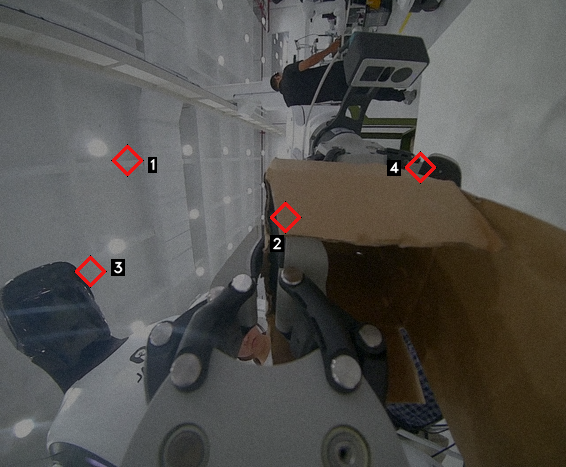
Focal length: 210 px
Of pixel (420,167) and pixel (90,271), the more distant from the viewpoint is pixel (90,271).
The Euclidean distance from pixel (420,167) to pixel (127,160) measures 16 ft.
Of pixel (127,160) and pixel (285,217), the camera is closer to pixel (285,217).
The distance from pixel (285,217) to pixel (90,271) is 15 ft.
